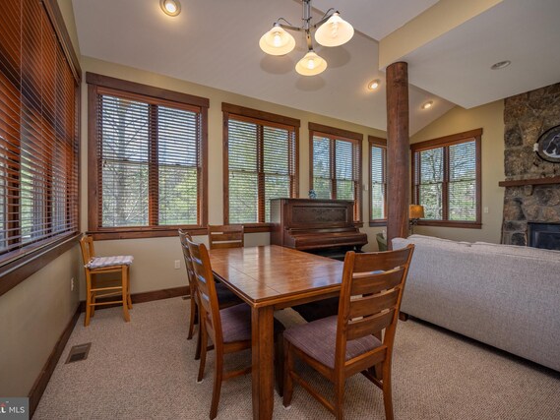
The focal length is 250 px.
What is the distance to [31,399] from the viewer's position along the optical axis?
1406 millimetres

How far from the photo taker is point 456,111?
17.5 feet

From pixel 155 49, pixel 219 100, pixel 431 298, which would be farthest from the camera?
pixel 219 100

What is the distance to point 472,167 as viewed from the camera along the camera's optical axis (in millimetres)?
5118

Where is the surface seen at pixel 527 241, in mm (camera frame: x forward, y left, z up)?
(4355, -4153, -529)

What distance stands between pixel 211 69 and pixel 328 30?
197cm

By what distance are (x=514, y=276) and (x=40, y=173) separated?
3461 millimetres

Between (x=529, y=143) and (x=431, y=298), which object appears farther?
(x=529, y=143)

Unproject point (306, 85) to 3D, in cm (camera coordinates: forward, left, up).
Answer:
(399, -41, 196)

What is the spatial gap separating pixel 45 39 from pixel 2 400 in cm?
232

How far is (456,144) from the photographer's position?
5.35 meters

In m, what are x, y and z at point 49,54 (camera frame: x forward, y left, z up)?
(1.95, 1.80, 1.22)

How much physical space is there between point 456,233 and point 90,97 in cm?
653

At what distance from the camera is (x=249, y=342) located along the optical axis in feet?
4.87

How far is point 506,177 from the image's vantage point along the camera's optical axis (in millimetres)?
4674

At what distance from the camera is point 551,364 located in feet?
5.70

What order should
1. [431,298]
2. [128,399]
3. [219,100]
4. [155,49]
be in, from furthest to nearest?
[219,100] > [155,49] > [431,298] > [128,399]

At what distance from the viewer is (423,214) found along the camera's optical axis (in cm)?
530

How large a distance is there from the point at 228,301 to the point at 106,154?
240 cm

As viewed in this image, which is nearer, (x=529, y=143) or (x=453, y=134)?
(x=529, y=143)

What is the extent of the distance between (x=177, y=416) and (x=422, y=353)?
71.5 inches

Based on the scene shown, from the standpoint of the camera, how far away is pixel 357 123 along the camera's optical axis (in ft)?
17.2

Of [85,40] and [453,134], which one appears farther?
[453,134]
